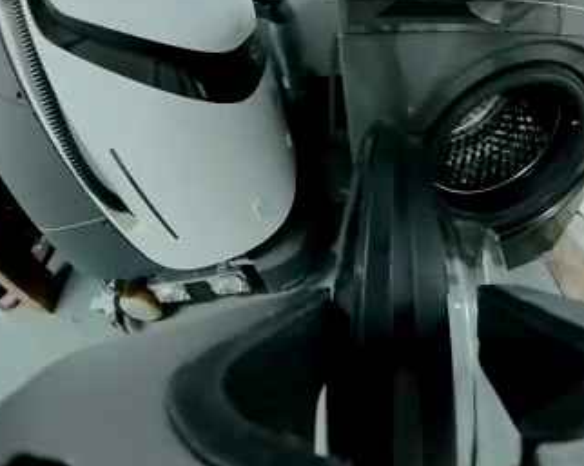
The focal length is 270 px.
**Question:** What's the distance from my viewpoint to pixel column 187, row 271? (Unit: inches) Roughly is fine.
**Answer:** 33 in.

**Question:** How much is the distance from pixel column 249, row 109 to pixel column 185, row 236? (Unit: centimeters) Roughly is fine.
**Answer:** 31 cm.

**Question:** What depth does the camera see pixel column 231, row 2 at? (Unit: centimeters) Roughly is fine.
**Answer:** 45 cm.

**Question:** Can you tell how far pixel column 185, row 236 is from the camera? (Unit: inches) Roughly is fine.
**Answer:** 26 in.

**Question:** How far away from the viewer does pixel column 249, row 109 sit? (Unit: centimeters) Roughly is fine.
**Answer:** 55 cm.

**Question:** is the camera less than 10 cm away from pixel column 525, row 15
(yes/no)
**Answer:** No.

